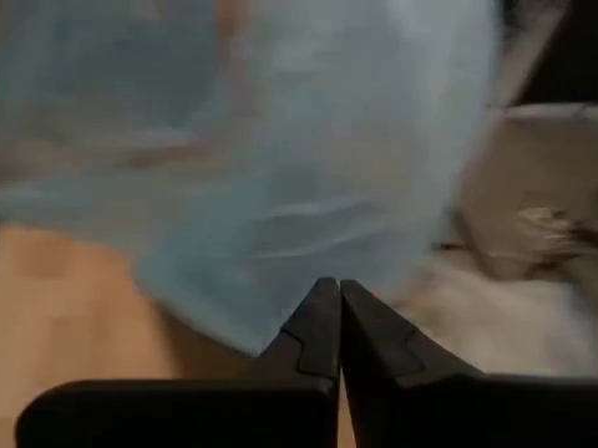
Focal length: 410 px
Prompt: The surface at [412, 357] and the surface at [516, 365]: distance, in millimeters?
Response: 589

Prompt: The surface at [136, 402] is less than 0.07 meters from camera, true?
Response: Yes.

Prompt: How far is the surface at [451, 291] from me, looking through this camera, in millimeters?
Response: 573

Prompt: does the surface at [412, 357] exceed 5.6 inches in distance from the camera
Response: No.

